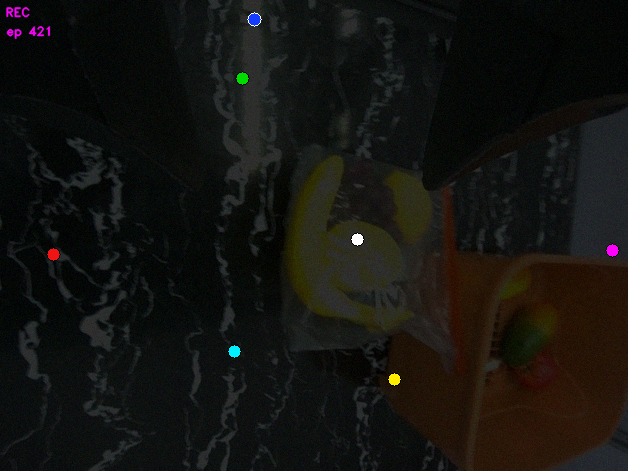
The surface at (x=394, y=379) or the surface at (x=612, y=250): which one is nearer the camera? the surface at (x=394, y=379)
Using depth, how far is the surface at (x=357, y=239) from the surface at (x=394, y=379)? roughly 249 millimeters
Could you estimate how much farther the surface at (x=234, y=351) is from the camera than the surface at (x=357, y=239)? roughly 64 millimeters
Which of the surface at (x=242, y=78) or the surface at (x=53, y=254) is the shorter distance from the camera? the surface at (x=53, y=254)
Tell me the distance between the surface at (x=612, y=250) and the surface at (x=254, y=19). roughly 776 millimeters
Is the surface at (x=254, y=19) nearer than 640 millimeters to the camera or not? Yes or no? yes
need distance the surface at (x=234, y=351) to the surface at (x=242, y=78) roughly 296 millimeters
